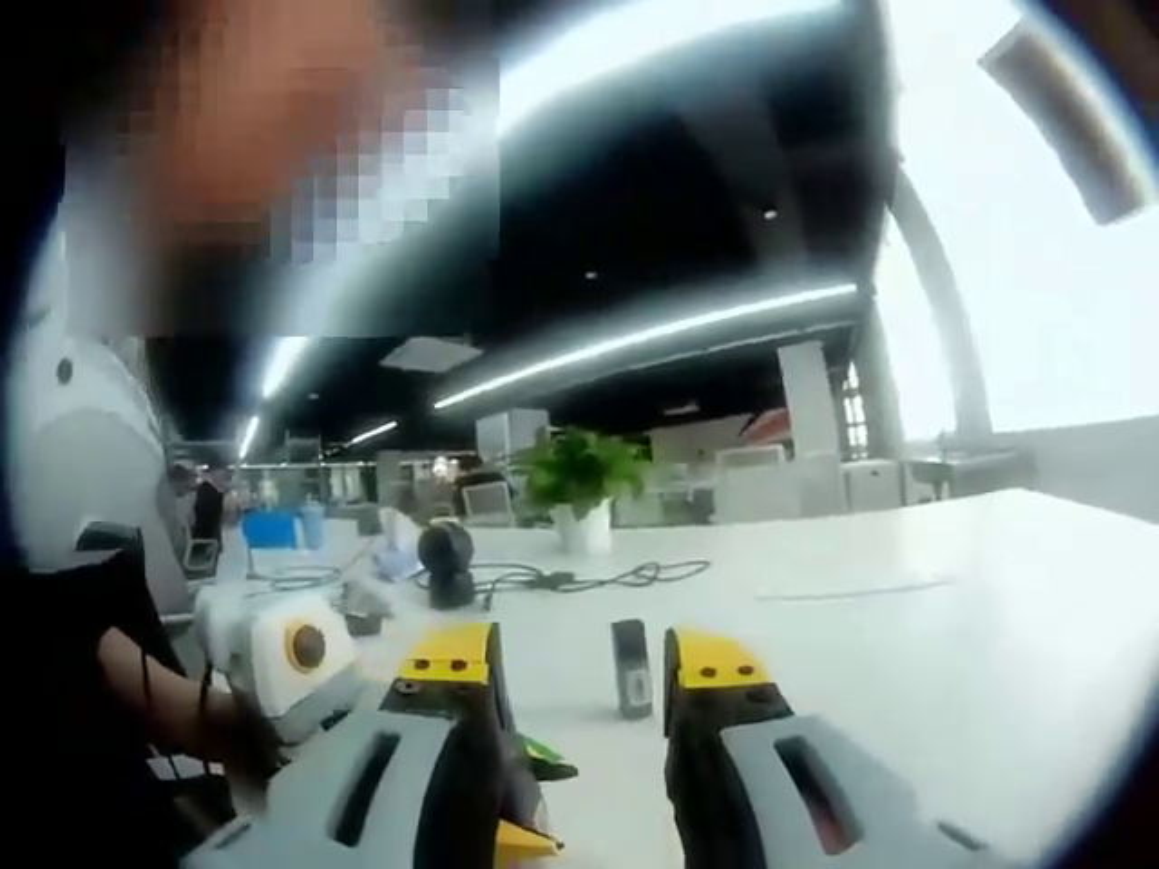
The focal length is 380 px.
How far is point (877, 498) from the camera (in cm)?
201.6
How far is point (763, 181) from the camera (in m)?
1.97
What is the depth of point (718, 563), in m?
0.66
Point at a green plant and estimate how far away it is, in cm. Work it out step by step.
Pixel: (576, 469)
Endpoints: (526, 491), (637, 448)
Apparent span = sqrt((637 - 526)**2 + (491 - 448)**2) = 119 px
True span ~ 29.1 cm
Depth = focal length * true span / apparent span = 380 * 29.1 / 119 = 92.9 cm
